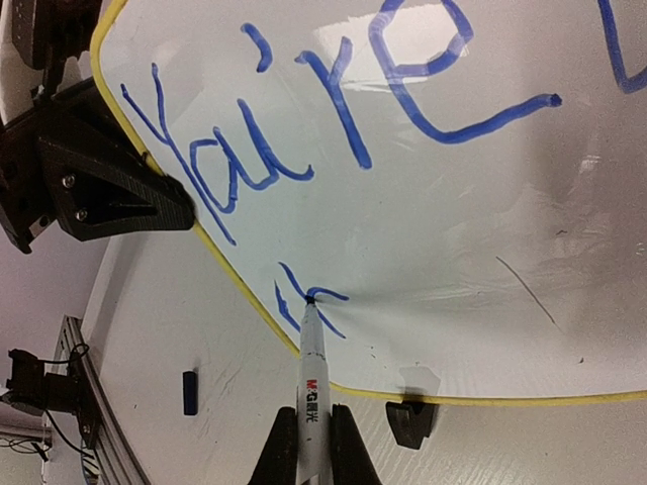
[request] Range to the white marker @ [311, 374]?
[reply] 103 millimetres.
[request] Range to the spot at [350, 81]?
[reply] 81 millimetres.
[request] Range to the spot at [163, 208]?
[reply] 137 millimetres.
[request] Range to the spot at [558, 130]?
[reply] 65 millimetres.
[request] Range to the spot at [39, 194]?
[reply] 134 millimetres.
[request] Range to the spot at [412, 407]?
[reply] 153 millimetres.
